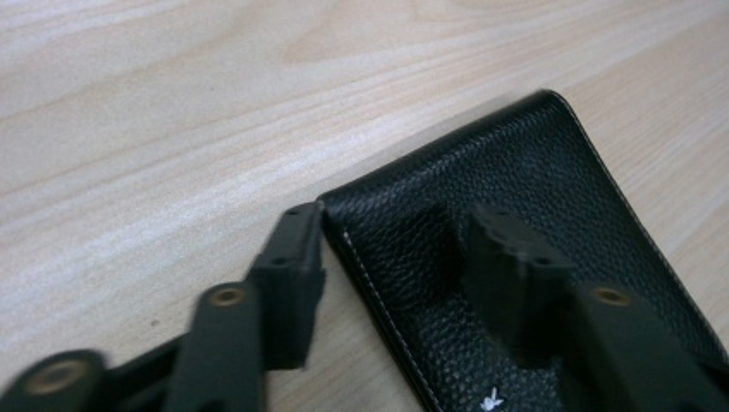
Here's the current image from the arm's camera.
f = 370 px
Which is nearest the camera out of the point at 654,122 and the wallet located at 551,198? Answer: That would be the wallet located at 551,198.
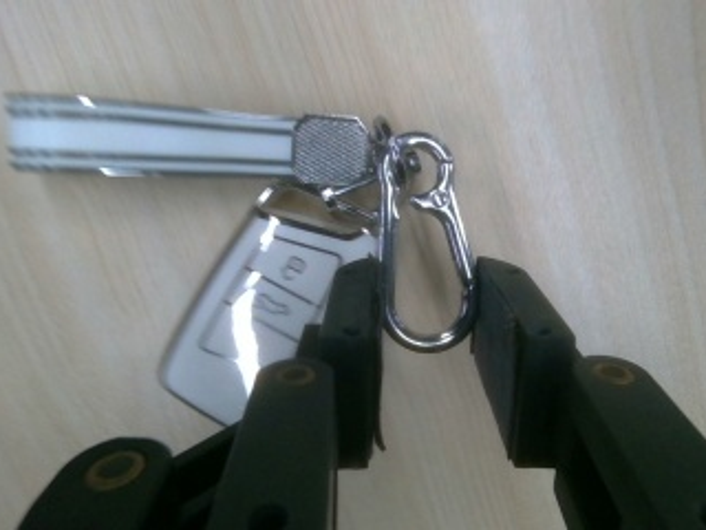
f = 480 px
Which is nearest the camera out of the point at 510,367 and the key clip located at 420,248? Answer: That would be the point at 510,367.
